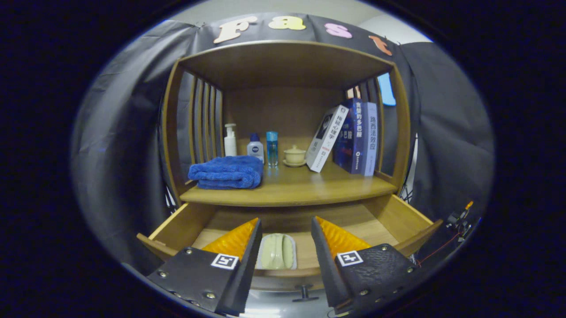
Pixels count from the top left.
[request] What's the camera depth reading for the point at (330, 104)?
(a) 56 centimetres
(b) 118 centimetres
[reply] (a) 56 centimetres
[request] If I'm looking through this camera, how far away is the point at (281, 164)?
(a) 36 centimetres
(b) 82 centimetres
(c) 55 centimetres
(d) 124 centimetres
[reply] (c) 55 centimetres
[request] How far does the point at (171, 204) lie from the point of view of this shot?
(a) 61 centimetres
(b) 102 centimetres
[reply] (a) 61 centimetres
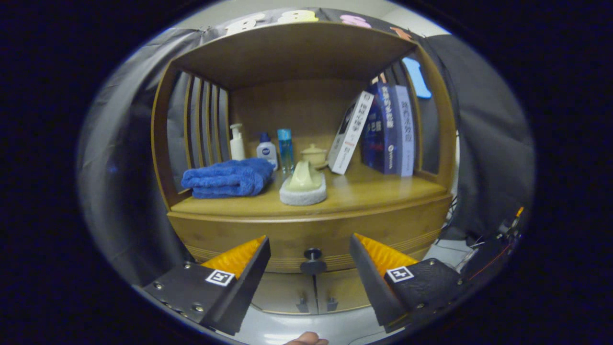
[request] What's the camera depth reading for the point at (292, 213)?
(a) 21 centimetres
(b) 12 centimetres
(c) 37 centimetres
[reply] (a) 21 centimetres
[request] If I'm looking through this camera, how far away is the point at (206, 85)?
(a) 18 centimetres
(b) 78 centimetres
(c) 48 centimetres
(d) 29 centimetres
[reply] (d) 29 centimetres
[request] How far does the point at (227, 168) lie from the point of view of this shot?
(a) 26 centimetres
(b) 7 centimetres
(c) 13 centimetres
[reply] (a) 26 centimetres
